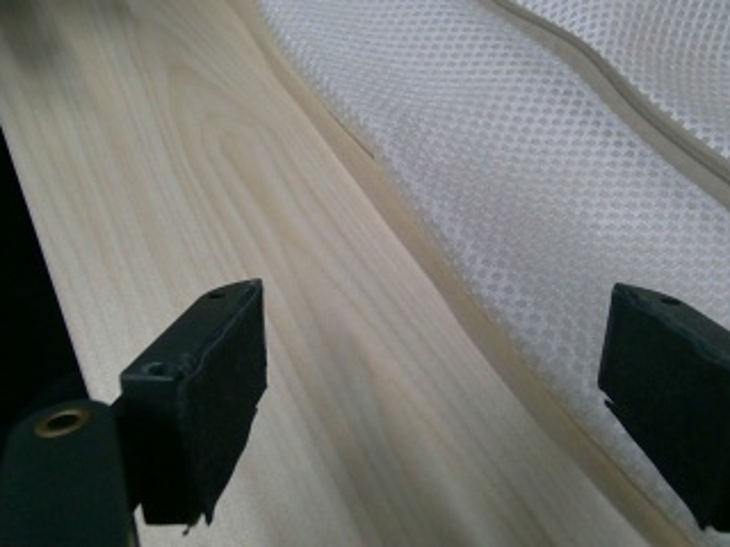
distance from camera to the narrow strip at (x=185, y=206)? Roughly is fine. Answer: About 17 centimeters
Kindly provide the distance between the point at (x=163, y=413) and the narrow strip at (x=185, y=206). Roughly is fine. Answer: About 11 centimeters
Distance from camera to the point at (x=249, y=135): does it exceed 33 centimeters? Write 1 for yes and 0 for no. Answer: 0
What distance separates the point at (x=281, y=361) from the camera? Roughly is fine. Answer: About 14 centimeters
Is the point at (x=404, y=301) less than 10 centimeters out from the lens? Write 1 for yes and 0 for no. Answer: 0
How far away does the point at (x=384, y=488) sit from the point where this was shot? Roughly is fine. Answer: About 12 centimeters
